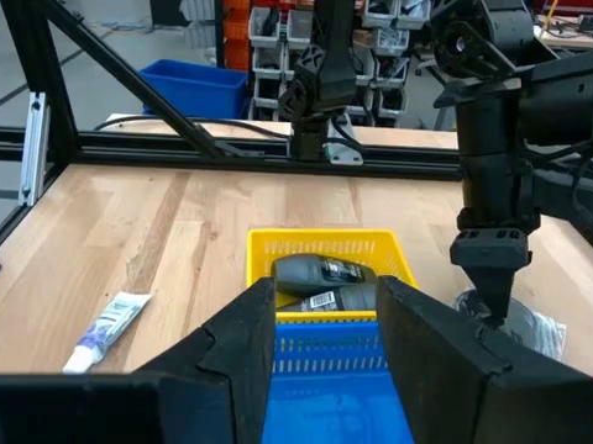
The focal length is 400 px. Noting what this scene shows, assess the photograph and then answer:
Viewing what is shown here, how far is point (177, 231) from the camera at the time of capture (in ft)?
1.56

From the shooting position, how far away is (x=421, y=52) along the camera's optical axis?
11.930 ft

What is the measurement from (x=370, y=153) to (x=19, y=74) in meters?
3.32

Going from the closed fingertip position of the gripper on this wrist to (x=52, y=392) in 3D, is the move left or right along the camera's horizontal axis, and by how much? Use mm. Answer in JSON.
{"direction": "left", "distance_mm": 29}

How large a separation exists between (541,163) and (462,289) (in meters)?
0.16

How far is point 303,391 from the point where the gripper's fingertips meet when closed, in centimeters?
24.9

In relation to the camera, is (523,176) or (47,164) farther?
(47,164)

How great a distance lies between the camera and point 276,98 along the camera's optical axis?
2.13m

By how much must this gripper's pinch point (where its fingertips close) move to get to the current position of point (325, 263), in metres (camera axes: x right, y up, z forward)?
(0.021, -0.022, 0.288)

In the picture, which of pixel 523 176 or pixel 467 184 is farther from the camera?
pixel 467 184

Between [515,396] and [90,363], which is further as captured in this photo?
[90,363]

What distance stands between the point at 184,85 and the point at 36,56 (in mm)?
1673

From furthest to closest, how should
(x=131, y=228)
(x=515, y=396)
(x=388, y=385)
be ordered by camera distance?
(x=131, y=228) → (x=388, y=385) → (x=515, y=396)

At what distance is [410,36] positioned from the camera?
199.6 centimetres

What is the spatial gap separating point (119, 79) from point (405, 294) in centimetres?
52.8

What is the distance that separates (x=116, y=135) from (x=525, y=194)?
0.56m

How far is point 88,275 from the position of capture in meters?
0.41

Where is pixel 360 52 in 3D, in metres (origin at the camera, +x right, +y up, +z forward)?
(0.325, 0.873, 2.060)

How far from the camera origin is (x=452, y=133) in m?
0.75

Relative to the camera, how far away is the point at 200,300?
0.40 metres

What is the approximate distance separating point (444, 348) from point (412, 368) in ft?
0.05

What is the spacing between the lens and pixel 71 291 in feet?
1.28

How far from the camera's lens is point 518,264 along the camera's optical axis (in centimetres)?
32.4

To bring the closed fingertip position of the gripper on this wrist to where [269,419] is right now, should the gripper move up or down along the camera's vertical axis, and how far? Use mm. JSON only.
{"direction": "down", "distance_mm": 135}

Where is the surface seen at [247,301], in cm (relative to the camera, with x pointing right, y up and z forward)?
(-1.1, -1.7, 8.6)

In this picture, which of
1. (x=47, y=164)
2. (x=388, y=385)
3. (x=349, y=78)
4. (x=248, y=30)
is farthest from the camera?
(x=248, y=30)

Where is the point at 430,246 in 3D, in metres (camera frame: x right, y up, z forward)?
(0.164, -0.030, 0.494)
